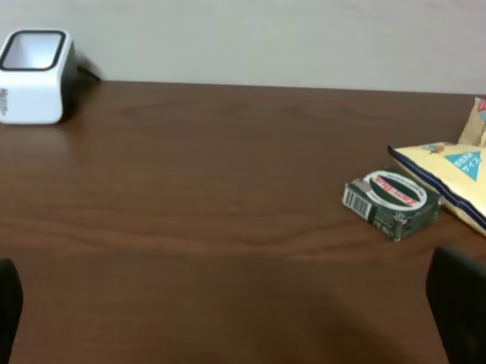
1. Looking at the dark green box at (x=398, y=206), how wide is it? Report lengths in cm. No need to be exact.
7 centimetres
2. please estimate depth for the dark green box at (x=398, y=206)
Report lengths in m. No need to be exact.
0.34 metres
